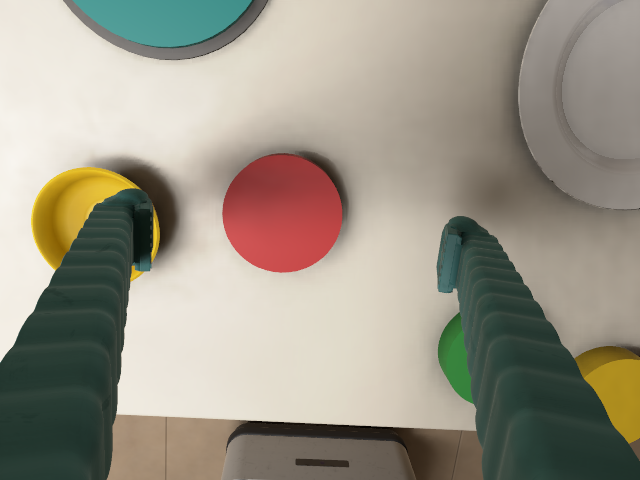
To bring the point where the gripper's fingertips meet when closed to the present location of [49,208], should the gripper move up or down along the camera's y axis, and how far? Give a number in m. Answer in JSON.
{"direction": "up", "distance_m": 0.023}

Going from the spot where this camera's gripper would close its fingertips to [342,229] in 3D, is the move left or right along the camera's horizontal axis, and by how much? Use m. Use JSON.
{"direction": "right", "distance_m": 0.034}

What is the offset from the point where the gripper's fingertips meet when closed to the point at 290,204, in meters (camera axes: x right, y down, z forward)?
(-0.011, -0.027, 0.064)

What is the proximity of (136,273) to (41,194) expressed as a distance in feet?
0.306

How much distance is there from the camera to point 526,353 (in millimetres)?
122

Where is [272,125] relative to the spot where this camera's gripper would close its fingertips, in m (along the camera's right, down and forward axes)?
(-0.026, -0.095, 0.072)

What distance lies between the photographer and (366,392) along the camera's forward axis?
446 millimetres

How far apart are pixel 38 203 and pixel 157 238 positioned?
0.308 ft

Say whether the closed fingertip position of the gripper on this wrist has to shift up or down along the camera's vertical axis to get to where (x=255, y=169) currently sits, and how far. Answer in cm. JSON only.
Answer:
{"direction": "up", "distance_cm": 5.5}

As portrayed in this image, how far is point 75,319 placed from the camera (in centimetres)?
11.6

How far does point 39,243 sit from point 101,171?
0.080 m

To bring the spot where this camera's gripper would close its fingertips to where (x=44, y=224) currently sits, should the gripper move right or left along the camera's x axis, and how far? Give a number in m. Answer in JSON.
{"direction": "left", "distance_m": 0.210}

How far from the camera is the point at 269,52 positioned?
36.0cm

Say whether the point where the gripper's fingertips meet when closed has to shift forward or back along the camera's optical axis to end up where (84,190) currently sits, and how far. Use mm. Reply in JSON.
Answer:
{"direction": "forward", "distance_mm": 66}

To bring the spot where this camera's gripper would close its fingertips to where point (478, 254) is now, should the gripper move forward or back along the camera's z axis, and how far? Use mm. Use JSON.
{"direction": "back", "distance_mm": 71}

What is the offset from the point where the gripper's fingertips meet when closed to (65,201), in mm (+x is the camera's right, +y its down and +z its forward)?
(-198, -30, 65)

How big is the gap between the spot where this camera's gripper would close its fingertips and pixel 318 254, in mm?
79

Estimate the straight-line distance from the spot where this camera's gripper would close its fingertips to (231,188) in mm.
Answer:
91

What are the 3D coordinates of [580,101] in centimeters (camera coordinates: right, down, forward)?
(22.4, -11.9, 37.9)

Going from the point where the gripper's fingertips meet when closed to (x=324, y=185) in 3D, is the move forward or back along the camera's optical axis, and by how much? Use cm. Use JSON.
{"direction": "forward", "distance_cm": 6.1}
